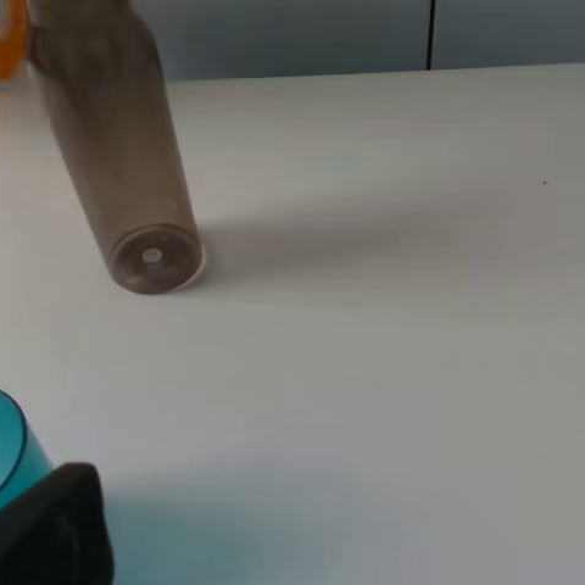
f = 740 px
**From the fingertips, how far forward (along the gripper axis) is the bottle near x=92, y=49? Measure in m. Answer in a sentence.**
The axial distance from the jaws to the bottle near x=92, y=49 is 0.267 meters.

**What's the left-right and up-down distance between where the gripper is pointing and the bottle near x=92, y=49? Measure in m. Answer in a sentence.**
The sideways and vertical offset from the gripper's axis to the bottle near x=92, y=49 is 0.120 meters to the left and 0.044 meters up.

